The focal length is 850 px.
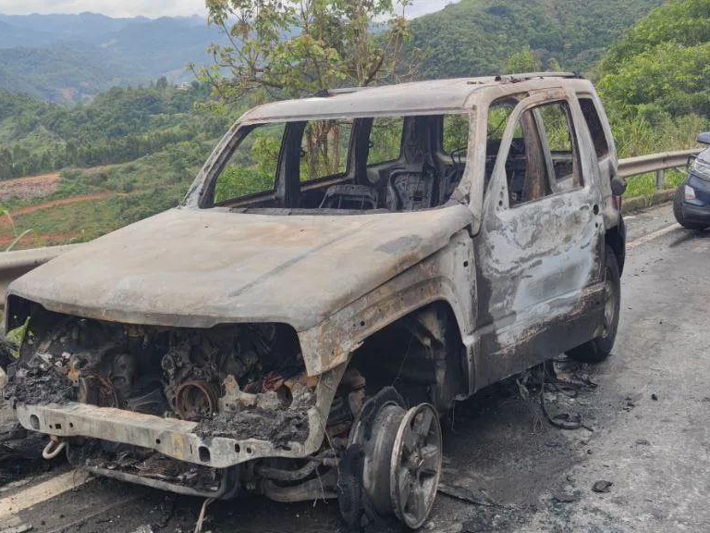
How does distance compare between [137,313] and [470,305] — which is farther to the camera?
[470,305]

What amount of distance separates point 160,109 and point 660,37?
25.9m

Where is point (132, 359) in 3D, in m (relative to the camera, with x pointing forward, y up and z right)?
(3.60, -0.40, -0.95)

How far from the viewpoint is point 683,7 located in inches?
1180

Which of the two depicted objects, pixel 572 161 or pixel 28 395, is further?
pixel 572 161

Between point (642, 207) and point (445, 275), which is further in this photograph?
point (642, 207)

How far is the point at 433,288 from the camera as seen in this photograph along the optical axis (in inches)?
142

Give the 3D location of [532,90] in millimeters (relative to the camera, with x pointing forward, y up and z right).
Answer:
(4911, 1011, 1014)

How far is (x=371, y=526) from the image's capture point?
3.37 m

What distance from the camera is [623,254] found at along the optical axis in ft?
19.3

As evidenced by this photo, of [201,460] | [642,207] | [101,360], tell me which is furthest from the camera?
[642,207]

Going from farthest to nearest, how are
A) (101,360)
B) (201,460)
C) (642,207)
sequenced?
(642,207)
(101,360)
(201,460)

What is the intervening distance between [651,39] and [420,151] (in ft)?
88.1

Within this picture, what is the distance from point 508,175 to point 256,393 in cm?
235

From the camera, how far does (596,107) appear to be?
5716mm

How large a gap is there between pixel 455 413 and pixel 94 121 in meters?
45.6

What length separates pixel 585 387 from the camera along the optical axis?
520 centimetres

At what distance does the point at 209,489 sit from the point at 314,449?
52 centimetres

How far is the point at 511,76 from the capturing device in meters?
5.02

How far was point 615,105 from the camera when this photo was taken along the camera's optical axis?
22.3 metres

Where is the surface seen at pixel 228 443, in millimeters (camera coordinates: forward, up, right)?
(2909, -610, -435)

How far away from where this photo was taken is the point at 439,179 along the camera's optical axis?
5.53 metres

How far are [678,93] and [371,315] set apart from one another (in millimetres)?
19994
